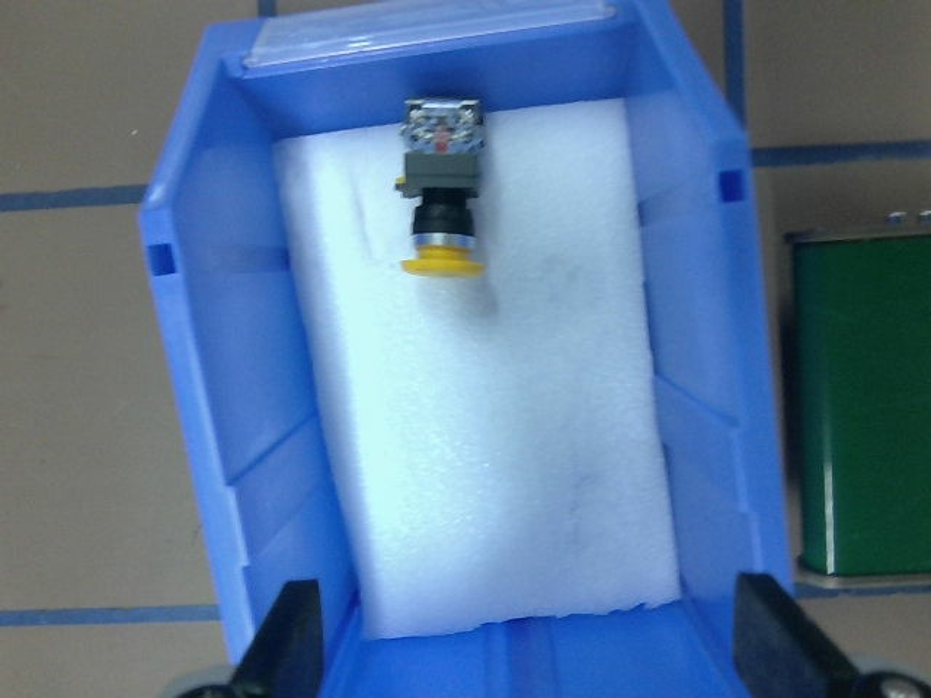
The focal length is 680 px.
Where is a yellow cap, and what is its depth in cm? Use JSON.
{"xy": [438, 261], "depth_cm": 31.7}
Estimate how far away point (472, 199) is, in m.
0.329
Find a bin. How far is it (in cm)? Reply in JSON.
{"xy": [269, 80], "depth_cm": 30.0}
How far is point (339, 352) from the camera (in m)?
0.345
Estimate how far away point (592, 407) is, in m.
0.340
